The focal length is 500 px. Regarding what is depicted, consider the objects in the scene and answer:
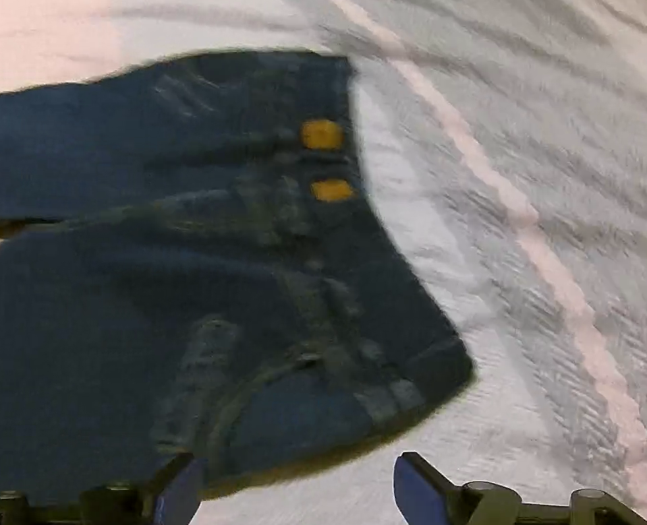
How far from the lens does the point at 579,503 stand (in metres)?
0.079

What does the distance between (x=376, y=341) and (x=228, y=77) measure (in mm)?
301

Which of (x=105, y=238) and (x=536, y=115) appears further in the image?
(x=536, y=115)

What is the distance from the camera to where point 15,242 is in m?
0.364

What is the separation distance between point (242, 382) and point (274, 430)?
0.037m

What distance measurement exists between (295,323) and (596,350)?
214 millimetres

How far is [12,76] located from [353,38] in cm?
41.7

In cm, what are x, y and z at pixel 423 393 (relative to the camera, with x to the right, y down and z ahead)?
(6.2, 7.9, 29.9)

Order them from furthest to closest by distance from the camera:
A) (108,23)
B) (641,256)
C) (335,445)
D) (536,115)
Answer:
(108,23) > (536,115) > (641,256) > (335,445)

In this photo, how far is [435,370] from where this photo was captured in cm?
30.5

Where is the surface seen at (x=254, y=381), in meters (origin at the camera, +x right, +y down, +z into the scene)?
(-0.043, 0.074, 0.306)

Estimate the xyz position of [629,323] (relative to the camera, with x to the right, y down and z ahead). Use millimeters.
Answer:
(231, 37, 328)

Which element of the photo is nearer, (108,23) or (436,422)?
(436,422)

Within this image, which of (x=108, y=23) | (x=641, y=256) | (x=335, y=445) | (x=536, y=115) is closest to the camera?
(x=335, y=445)

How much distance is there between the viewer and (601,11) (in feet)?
1.668

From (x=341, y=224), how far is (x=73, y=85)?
0.358 meters

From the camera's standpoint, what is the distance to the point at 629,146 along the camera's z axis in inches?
16.63

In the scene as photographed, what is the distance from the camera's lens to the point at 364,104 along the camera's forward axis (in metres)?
0.450

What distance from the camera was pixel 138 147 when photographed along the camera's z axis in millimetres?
424

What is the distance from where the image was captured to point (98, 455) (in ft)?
0.928

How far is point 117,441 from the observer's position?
0.287 meters

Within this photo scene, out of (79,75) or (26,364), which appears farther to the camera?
(79,75)

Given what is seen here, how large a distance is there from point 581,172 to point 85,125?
465 millimetres
